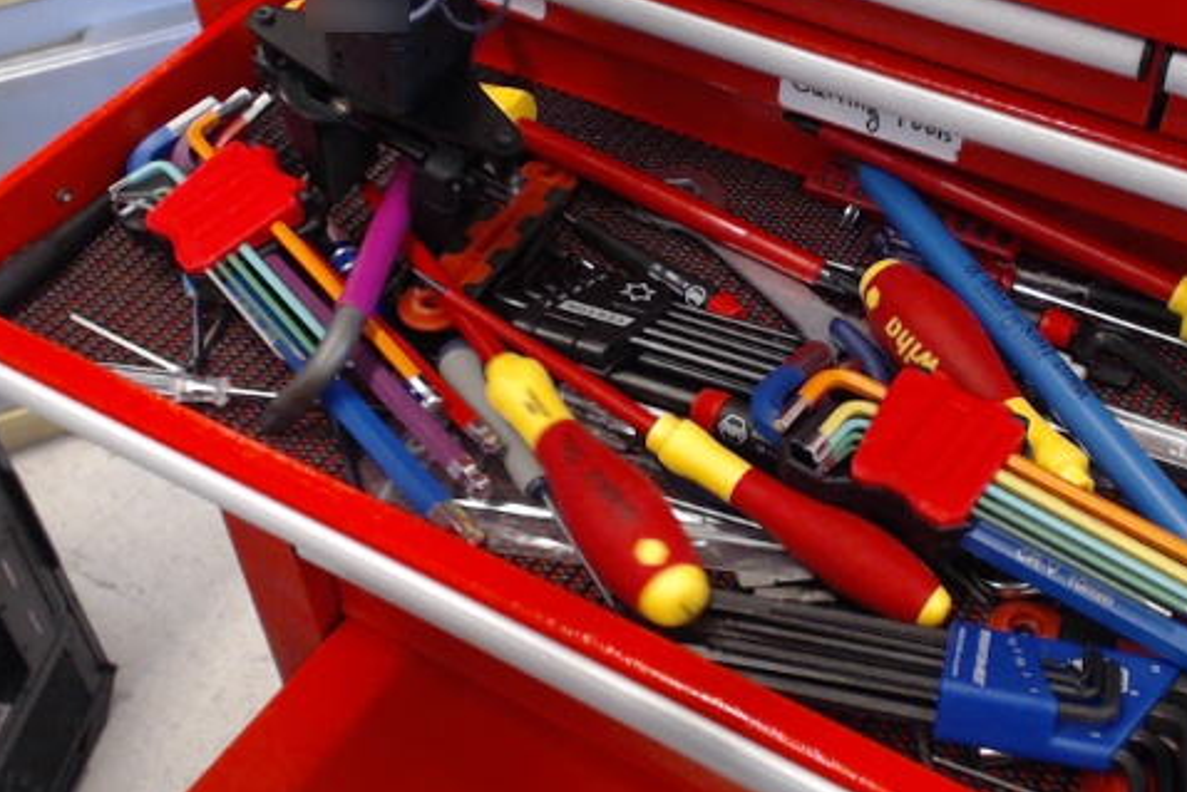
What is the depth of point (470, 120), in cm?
48.3
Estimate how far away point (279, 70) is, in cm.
50.7
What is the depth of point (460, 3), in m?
0.475
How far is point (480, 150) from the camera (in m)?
0.479
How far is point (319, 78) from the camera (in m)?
0.486
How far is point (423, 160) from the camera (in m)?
0.503
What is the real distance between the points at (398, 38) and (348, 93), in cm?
4.5
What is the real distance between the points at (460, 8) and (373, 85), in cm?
3.7
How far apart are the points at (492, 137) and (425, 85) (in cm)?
2.7
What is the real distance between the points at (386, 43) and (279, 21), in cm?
6.5
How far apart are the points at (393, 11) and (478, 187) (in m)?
0.076
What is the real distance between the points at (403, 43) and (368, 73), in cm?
2.2
